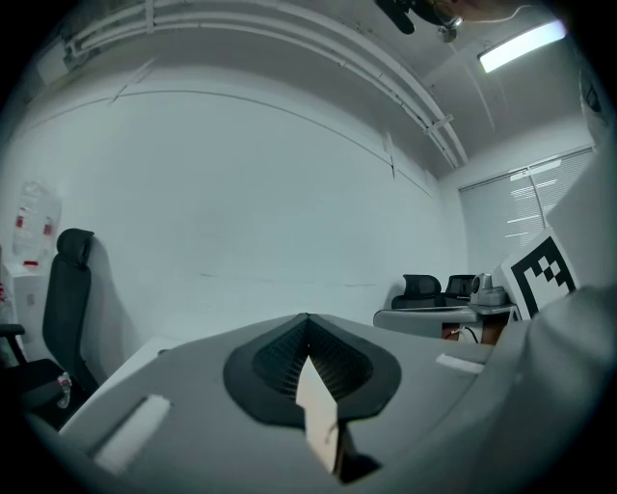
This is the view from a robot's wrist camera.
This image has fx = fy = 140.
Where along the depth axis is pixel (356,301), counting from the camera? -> 81.7 centimetres.
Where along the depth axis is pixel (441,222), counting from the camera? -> 160.8 centimetres.
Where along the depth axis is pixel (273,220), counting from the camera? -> 68.2 centimetres.
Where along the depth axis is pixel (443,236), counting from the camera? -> 160.0 centimetres.
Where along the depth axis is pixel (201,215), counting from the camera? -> 54.9 centimetres.
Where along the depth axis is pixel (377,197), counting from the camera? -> 102.4 centimetres.
